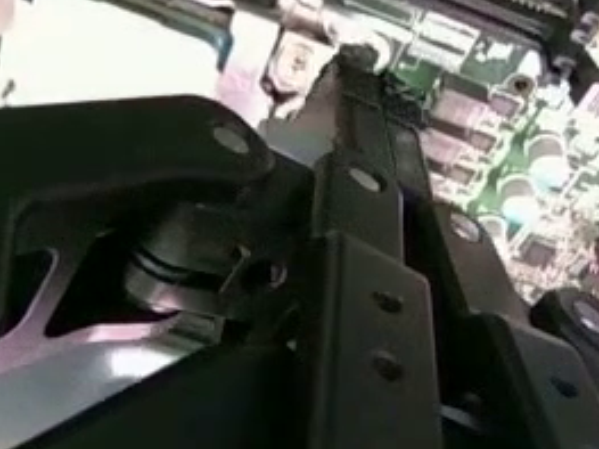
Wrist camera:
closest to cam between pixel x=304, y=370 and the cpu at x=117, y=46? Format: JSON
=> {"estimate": "pixel x=304, y=370"}
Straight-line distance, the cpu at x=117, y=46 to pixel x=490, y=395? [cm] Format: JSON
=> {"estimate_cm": 11.7}
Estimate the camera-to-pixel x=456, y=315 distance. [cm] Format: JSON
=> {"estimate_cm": 10.6}
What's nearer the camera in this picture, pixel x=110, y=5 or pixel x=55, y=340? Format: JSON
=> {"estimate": "pixel x=55, y=340"}
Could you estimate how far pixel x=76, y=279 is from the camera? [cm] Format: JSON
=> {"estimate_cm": 10.5}
